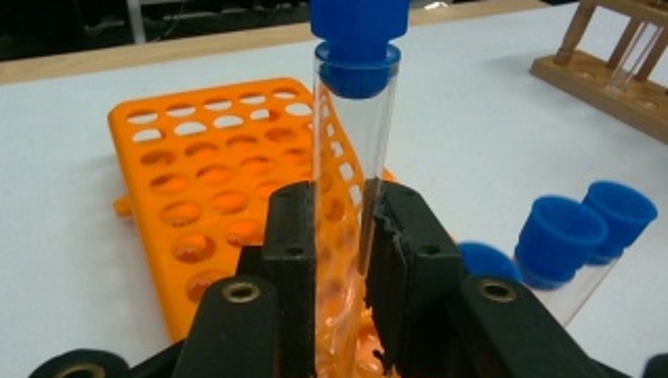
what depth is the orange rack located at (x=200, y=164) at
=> ~0.227 meters
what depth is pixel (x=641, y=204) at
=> ~0.122 meters
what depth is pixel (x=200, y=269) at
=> ~0.173 meters
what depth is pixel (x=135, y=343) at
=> ~0.198 meters
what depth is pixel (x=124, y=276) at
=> ~0.226 meters
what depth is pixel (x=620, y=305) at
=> ~0.249 meters
